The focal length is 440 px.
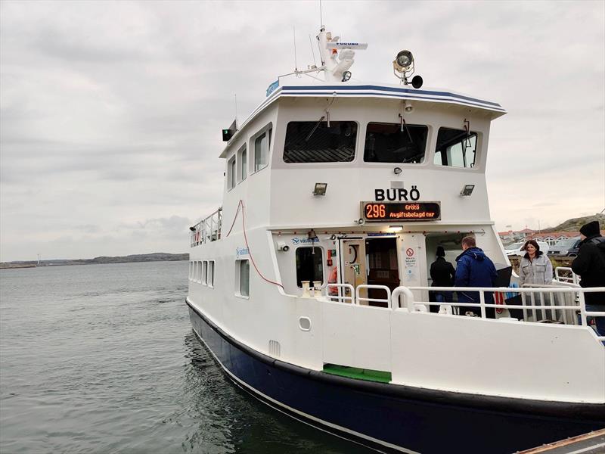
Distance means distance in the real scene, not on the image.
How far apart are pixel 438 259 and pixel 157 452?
532 cm

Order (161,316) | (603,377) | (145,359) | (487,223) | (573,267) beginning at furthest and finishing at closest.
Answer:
(161,316) > (145,359) > (487,223) > (573,267) > (603,377)

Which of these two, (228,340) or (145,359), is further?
(145,359)

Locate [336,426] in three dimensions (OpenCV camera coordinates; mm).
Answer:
(424, 2510, 5527)

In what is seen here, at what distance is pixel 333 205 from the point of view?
693 cm

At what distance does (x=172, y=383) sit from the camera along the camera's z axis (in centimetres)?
1064

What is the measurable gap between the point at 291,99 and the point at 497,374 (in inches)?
180

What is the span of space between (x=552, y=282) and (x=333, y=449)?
3.89 meters

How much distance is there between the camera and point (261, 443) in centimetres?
650

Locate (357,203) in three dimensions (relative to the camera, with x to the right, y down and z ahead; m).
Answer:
(0.87, -0.38, 6.94)

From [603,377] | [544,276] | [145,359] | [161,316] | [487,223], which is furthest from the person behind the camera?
[161,316]

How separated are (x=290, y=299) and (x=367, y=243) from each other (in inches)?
100

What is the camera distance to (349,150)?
709 cm

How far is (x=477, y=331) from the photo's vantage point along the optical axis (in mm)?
4402

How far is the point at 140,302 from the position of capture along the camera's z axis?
34.0 metres

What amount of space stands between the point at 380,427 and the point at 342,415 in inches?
21.6

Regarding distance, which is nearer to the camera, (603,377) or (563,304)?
(603,377)

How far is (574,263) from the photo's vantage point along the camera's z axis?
4.91 meters

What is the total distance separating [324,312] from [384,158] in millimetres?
2999

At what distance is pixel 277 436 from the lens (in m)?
6.48

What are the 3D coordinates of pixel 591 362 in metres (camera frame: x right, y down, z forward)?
(2.58, 1.21, 3.92)

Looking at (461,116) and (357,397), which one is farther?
(461,116)

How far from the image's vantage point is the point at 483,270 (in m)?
5.43
